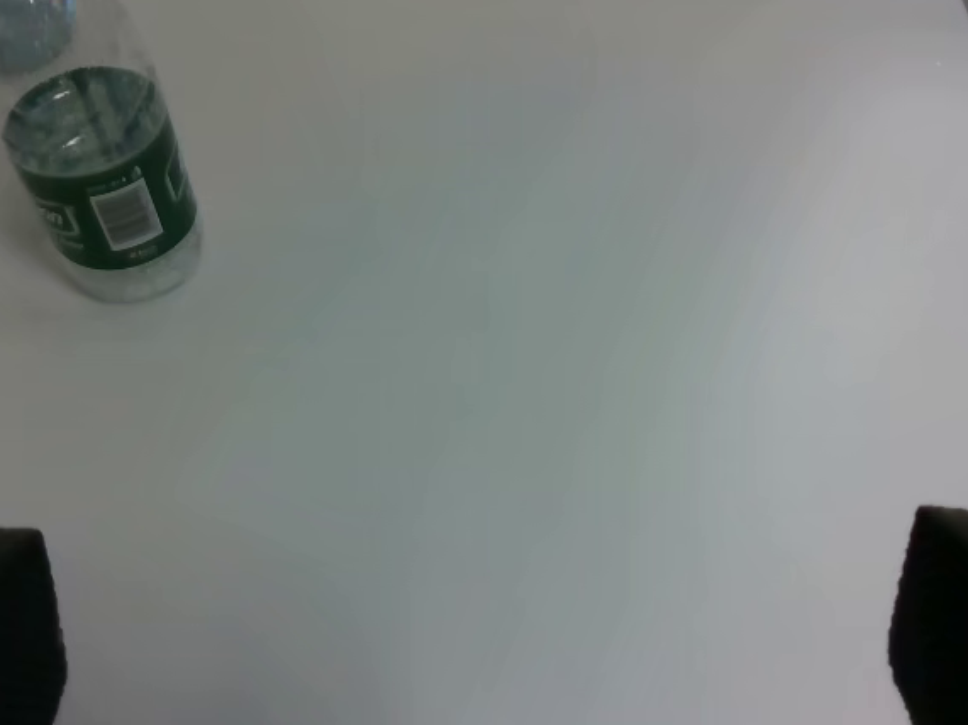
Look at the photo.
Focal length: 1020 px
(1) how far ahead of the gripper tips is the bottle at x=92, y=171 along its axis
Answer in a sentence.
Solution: The axial distance from the jaws to the bottle at x=92, y=171 is 24 cm.
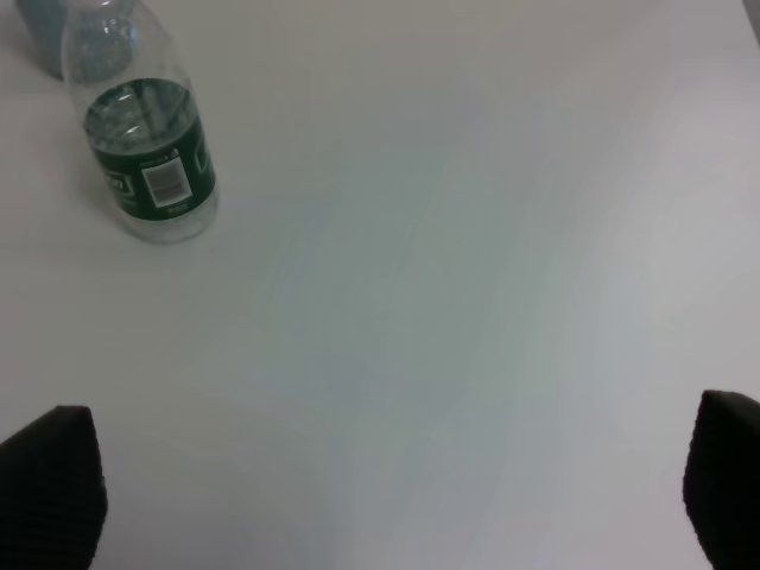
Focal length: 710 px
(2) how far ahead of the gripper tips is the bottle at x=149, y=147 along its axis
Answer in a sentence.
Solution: The axial distance from the jaws to the bottle at x=149, y=147 is 25 cm.
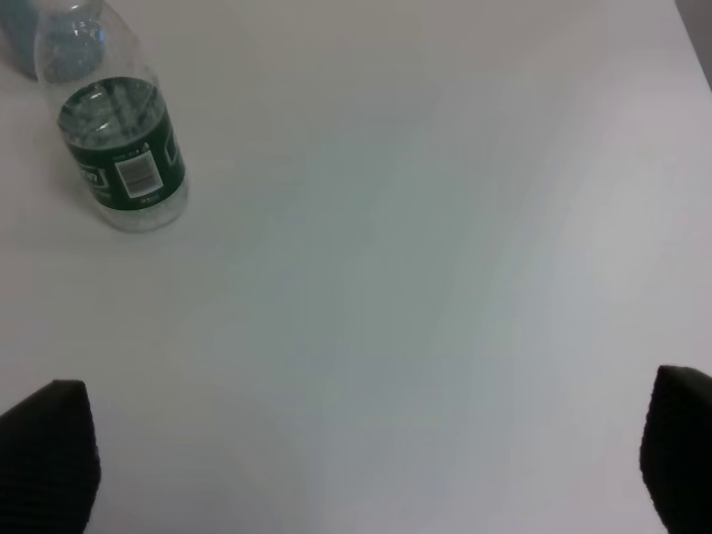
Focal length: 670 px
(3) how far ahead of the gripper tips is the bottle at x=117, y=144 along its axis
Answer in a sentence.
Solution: The axial distance from the jaws to the bottle at x=117, y=144 is 24 cm.
